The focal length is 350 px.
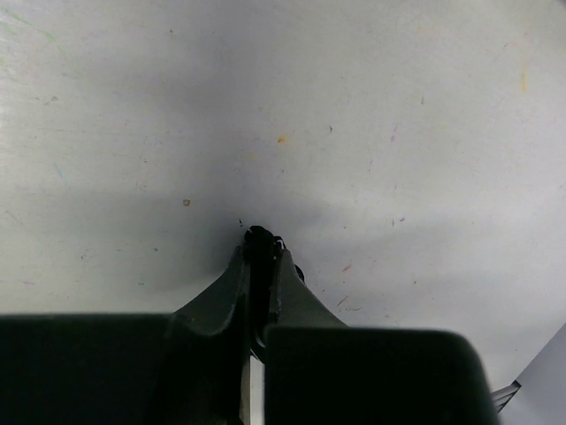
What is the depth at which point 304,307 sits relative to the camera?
0.084 m

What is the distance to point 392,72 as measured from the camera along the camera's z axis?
0.141 m

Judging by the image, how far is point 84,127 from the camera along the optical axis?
0.102 m

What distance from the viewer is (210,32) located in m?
0.104

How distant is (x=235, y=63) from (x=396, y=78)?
0.071 meters

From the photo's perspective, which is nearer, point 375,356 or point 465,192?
point 375,356

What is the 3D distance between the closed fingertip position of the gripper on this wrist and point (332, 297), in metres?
0.074

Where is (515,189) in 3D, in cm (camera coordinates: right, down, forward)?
(16.0, -1.7, 23.5)

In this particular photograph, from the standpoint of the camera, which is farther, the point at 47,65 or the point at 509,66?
the point at 509,66

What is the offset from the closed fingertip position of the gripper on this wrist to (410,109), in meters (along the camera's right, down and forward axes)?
(0.064, -0.065, 0.006)

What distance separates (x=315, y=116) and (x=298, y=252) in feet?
0.223

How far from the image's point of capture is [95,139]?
10.6 centimetres

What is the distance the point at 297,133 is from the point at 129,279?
0.289ft

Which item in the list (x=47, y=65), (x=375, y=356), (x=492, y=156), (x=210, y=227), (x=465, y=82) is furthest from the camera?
(x=492, y=156)

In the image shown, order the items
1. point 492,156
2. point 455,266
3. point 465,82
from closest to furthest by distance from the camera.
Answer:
point 465,82
point 492,156
point 455,266

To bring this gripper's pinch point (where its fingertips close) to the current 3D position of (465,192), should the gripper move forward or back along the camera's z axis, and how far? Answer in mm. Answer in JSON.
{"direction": "forward", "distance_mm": 61}

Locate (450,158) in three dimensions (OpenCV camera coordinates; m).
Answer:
(0.091, -0.031, 0.186)

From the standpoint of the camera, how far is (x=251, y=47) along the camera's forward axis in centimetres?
11.2

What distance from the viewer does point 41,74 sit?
91mm

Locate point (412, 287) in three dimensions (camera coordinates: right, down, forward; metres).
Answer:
(0.092, 0.051, 0.242)

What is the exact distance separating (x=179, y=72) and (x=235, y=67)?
0.060 ft

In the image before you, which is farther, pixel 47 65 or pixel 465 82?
pixel 465 82

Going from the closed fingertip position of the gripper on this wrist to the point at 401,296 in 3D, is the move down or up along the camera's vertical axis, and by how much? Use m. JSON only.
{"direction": "down", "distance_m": 0.039}

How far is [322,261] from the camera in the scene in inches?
7.24

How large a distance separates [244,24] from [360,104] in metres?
0.058

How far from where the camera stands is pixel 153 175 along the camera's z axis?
0.119m

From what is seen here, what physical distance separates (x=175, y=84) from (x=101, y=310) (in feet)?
0.307
